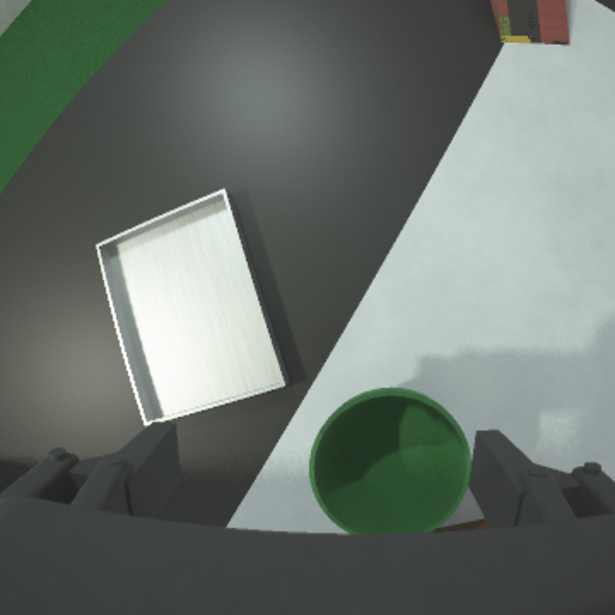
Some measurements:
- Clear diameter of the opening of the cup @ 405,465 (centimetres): 5.9
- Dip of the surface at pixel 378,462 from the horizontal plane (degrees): 0
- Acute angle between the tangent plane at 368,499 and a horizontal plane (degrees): 72
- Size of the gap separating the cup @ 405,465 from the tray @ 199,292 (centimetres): 2.9
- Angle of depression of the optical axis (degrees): 81
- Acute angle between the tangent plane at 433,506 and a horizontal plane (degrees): 83
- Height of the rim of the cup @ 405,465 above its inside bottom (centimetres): 4.0
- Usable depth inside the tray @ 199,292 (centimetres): 0.9
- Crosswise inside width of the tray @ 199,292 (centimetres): 7.4
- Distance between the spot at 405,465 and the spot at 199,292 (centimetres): 13.0
